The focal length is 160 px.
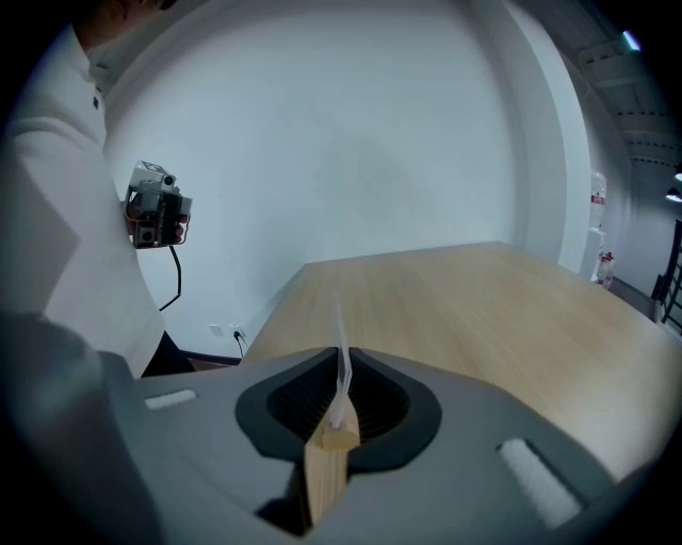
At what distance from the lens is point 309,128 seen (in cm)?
52.8

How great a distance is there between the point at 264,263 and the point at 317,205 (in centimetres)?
38.1

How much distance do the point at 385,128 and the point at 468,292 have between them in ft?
2.209

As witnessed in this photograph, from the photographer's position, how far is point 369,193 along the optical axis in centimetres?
62.5

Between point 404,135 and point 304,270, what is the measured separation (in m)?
0.706

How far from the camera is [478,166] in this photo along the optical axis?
0.542 metres

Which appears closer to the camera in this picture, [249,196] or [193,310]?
[249,196]

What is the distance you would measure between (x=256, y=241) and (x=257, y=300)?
1.122ft

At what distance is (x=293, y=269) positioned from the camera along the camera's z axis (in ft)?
2.504

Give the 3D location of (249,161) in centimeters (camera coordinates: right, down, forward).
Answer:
(-40.7, -48.5, 57.8)

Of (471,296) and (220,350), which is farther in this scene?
(220,350)

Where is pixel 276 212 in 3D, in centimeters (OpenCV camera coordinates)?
(-28.9, -25.8, 66.4)

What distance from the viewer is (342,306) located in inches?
14.65

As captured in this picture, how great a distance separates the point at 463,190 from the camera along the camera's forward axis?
0.592m

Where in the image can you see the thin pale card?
(339,331)

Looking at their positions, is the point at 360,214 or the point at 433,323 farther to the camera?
the point at 360,214

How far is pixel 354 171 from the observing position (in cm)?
59.5

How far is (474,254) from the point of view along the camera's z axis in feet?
1.732
